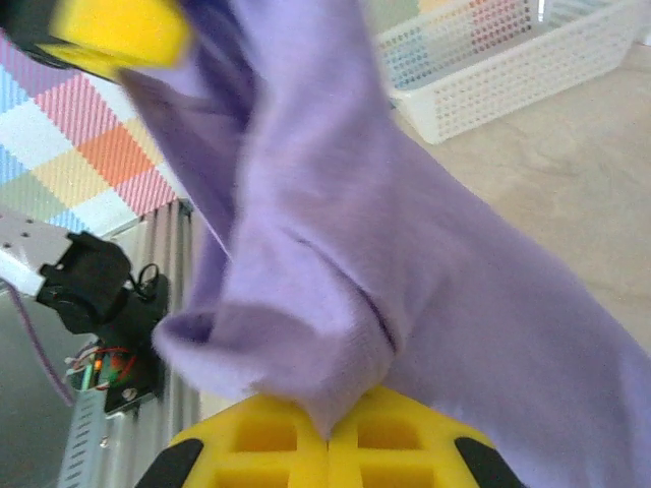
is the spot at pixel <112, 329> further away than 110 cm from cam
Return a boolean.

false

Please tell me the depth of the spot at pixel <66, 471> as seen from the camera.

I'd say 40.8 cm.

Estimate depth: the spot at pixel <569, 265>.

Its depth is about 36.4 cm.

